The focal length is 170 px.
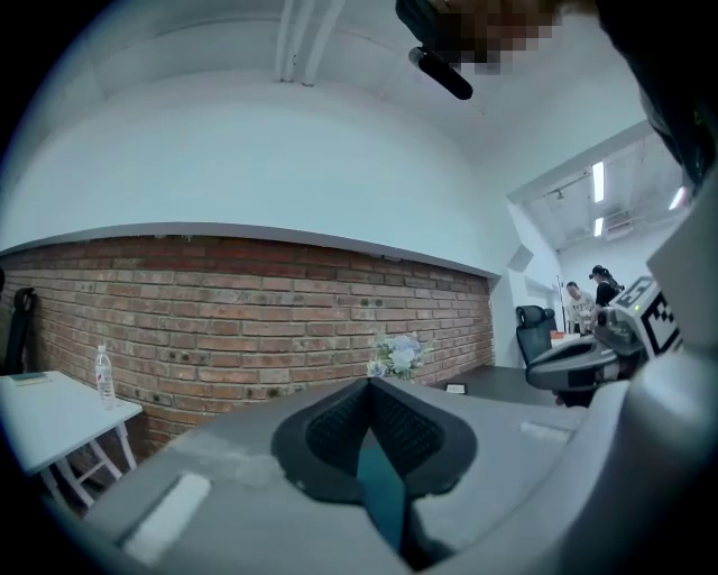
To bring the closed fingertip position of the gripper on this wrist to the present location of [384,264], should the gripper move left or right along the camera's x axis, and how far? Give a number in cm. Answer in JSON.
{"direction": "right", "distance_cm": 10.4}

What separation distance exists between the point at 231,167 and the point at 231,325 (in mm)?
594

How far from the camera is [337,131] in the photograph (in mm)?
715

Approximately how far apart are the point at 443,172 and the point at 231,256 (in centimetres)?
142.5

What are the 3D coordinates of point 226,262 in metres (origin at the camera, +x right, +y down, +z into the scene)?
(-0.505, -0.100, 0.531)

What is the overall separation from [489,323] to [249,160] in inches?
68.16

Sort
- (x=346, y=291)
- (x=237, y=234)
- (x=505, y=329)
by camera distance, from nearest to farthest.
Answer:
(x=237, y=234) < (x=346, y=291) < (x=505, y=329)

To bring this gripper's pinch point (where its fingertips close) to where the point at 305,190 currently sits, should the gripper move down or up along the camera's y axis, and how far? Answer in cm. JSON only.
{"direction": "up", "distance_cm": 43.0}

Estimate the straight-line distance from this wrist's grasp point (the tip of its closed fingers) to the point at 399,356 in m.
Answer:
0.42

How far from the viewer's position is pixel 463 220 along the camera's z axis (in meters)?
0.98

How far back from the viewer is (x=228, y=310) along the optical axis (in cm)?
50.7

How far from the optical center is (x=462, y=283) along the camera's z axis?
3.413 ft

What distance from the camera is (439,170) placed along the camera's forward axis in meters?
1.02

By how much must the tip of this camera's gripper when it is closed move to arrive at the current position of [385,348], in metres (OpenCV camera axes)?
(0.071, 0.143, 0.423)

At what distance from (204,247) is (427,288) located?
3.459ft

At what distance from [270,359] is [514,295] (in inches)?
60.92

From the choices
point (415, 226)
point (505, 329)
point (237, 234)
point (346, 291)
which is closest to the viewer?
point (237, 234)

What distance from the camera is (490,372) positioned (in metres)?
0.79

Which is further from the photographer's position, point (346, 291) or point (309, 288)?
point (346, 291)

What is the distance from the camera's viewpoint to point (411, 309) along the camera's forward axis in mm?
817

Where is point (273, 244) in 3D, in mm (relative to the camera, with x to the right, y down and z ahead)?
(-348, -177, 615)

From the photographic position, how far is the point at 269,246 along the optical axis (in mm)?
609

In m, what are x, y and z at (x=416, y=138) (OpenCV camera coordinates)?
(0.437, -1.183, 1.036)

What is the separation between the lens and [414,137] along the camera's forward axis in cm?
102.6

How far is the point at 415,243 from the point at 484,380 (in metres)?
0.79

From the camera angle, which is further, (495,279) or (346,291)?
(495,279)

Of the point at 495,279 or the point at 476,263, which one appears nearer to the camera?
the point at 476,263
